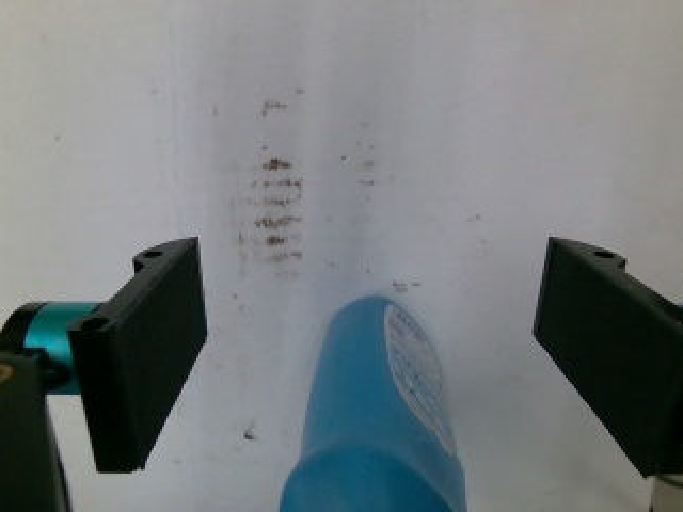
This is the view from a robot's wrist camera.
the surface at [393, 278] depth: 28 centimeters
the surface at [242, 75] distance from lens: 27 centimeters
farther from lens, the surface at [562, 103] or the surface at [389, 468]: The surface at [562, 103]
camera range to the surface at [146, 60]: 27 centimeters
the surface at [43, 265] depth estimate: 30 centimeters
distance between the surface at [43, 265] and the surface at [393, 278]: 23 centimeters
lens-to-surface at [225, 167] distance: 28 centimeters
